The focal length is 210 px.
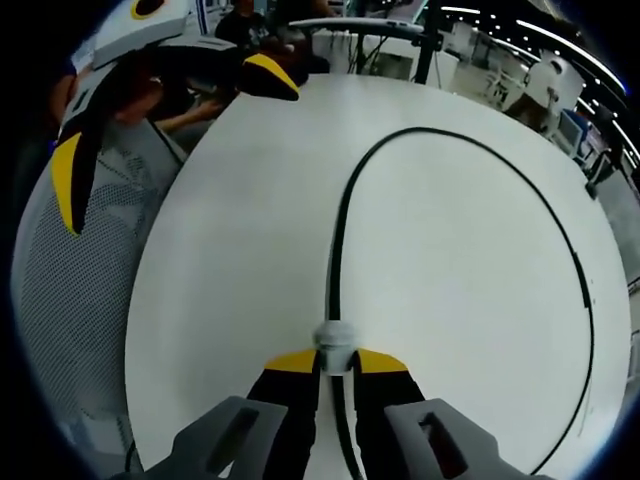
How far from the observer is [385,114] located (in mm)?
251

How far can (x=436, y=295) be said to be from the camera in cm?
13.8

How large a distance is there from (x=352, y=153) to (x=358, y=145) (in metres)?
0.017

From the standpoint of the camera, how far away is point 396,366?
3.23 inches

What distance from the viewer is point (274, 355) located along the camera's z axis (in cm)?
12.1

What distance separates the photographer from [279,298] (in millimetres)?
138

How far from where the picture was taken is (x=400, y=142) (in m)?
0.218

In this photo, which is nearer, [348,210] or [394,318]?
[394,318]

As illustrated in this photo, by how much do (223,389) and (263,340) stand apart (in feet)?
0.159

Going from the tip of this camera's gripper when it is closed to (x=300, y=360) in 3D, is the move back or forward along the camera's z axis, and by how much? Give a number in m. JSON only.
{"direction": "back", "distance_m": 0.037}

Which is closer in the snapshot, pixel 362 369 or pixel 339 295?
pixel 362 369

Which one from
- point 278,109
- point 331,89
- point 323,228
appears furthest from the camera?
point 331,89

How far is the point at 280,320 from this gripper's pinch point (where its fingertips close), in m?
0.040

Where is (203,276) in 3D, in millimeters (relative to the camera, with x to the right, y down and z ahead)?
(-98, 21, 144)

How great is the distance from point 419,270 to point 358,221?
6.1 cm

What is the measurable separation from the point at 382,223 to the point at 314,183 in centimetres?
7.0

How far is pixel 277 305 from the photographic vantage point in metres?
0.136

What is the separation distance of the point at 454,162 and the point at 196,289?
11.58 inches

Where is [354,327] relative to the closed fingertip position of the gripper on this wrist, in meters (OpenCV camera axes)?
(0.012, -0.012, 0.004)

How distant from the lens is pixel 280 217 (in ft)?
0.550

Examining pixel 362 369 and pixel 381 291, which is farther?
pixel 381 291

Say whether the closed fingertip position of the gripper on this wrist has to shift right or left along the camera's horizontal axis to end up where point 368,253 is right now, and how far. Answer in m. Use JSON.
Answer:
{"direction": "right", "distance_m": 0.024}

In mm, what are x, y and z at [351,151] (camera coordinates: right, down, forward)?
(23, -103, 206)

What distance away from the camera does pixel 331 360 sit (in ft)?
0.339

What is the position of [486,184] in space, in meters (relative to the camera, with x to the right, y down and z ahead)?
(0.187, -0.078, 0.194)

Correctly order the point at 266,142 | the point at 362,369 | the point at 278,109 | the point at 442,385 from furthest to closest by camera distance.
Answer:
1. the point at 278,109
2. the point at 266,142
3. the point at 442,385
4. the point at 362,369

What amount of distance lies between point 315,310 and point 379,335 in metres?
0.045
